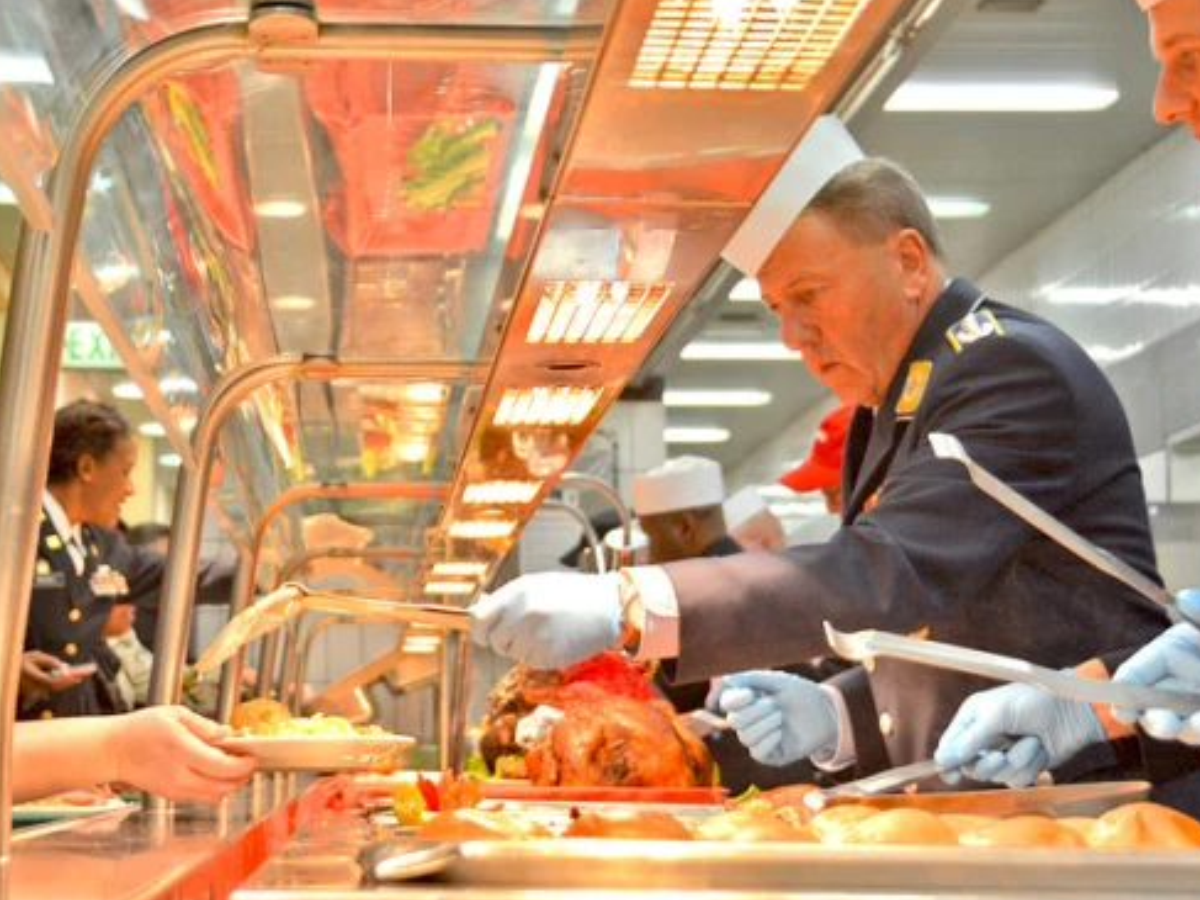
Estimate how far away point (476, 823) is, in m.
1.22
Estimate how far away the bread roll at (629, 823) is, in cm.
118.2
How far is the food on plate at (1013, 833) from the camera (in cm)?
113.1
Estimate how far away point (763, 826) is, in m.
1.24
